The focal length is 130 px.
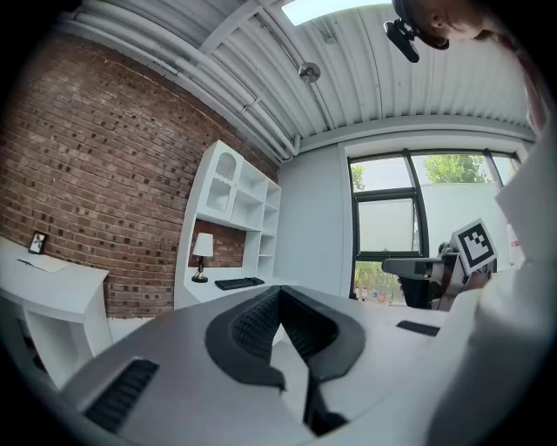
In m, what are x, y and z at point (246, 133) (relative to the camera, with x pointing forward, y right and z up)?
(1.584, -0.422, 1.218)

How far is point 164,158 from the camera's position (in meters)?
0.844

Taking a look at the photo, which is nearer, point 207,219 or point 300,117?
point 207,219

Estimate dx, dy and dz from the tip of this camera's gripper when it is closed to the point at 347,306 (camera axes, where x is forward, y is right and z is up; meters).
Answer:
(-0.042, 0.036, 0.001)

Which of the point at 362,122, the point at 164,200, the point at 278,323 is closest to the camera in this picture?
the point at 278,323

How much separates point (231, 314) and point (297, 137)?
2359mm

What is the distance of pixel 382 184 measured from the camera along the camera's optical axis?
153.1 cm

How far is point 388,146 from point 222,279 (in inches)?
104.48

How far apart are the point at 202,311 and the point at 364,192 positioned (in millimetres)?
2061

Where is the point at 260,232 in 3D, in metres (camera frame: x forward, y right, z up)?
(1.384, -0.179, -0.104)

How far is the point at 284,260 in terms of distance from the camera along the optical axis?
68.46 inches

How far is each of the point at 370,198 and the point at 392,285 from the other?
46.28 inches

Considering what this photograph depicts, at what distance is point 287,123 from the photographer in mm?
1754

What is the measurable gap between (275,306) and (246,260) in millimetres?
1393

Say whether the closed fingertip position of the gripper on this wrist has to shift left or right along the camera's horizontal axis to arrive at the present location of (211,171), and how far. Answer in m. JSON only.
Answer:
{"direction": "left", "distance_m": 0.517}

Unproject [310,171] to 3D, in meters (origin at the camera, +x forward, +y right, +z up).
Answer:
(1.888, 0.495, 0.776)

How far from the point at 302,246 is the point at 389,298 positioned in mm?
1319

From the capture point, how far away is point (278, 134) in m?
1.506

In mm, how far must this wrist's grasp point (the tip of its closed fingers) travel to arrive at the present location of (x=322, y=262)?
1529

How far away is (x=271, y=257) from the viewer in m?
1.556

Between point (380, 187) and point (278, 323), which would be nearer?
point (278, 323)

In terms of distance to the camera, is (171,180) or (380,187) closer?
(171,180)

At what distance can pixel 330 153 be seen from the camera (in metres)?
1.770

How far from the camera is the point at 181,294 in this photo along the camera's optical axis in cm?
73.1

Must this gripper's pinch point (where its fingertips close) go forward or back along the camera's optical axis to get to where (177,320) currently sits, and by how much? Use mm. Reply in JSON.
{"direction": "back", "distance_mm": 62}

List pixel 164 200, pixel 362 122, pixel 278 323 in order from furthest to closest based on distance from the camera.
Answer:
pixel 362 122
pixel 164 200
pixel 278 323

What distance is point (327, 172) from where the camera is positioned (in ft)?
5.667
